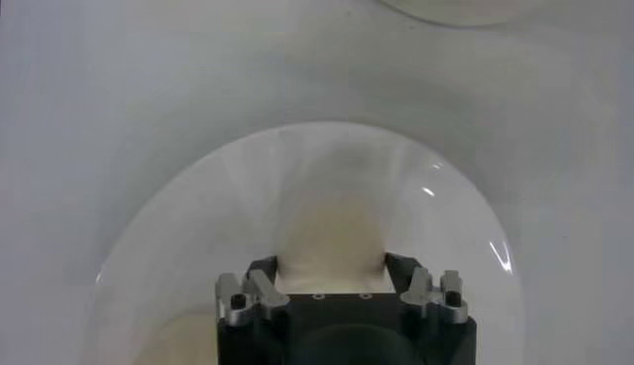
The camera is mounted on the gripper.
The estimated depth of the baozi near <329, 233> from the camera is 232 mm.
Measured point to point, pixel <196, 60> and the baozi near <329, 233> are 150 mm apart.
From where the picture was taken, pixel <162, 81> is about 217 mm away.
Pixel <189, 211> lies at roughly 211 mm from the camera.
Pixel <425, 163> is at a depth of 235 mm.
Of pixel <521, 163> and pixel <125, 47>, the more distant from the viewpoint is pixel <521, 163>.
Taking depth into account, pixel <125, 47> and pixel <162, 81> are 31 mm apart.
